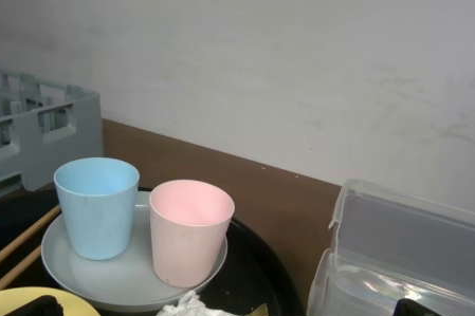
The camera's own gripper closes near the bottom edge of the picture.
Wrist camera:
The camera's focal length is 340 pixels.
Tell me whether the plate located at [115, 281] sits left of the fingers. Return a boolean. True
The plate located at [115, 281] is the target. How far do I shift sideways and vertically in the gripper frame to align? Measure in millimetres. Left: 106 mm and down: 146 mm
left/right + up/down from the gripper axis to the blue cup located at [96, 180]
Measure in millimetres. Left: 133 mm and down: 67 mm
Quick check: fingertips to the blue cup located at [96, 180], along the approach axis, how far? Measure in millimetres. 253 mm
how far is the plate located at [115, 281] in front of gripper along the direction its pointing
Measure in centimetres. 19.0 cm
